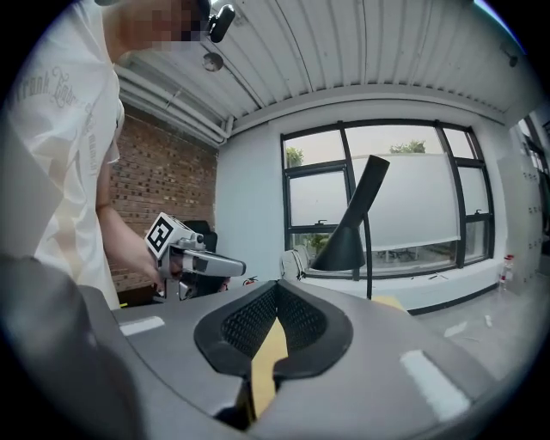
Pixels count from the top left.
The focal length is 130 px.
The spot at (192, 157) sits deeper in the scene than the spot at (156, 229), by 1.47 m.
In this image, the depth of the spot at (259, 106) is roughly 1.62 m.
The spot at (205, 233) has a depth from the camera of 1.47 m.
